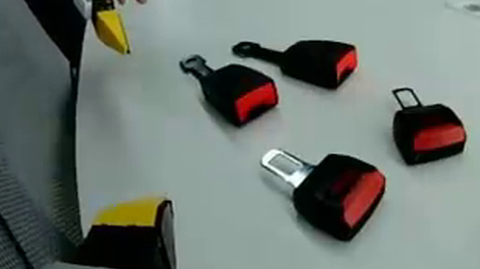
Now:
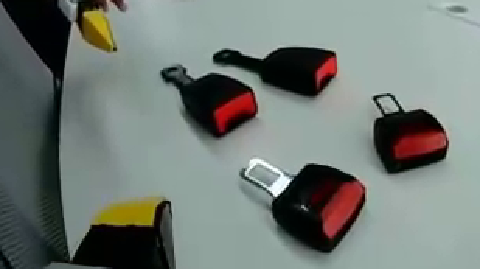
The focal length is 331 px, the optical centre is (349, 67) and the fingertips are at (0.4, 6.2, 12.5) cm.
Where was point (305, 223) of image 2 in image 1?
[325, 212]
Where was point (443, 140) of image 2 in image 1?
[461, 134]
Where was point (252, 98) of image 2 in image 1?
[273, 89]
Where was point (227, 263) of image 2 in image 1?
[245, 252]
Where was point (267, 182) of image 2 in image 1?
[288, 172]
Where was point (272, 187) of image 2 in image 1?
[292, 177]
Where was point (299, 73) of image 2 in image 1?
[319, 66]
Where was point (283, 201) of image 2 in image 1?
[303, 191]
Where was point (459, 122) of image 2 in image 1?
[475, 117]
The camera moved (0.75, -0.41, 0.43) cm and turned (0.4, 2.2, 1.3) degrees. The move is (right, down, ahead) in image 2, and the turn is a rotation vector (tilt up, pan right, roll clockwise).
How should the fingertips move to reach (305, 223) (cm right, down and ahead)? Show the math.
Same point in image 1: (325, 212)
Lens distortion: too large to triangulate
Depth ~ 18.7 cm
Right of the camera ~ -2.7 cm
Down from the camera ~ 9.7 cm
From the fingertips = (right, down, depth) - fingertips = (-2.7, 9.7, 18.7) - (0.4, 6.2, 12.5) = (-3.1, 3.5, 6.2) cm
Between the fingers? no
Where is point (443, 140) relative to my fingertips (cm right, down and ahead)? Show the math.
Same point in image 1: (461, 134)
Lens distortion: small
Without the rotation = (461, 134) rotated by (-0.4, -2.2, -1.3) degrees = (449, 133)
Disparity in y = 133 - 140 = -7 px, too small to triangulate
Depth ~ 25.5 cm
Right of the camera ~ 7.6 cm
Down from the camera ~ 5.9 cm
From the fingertips = (right, down, depth) - fingertips = (7.6, 5.9, 25.5) - (0.4, 6.2, 12.5) = (7.2, -0.3, 13.0) cm
Between the fingers? no
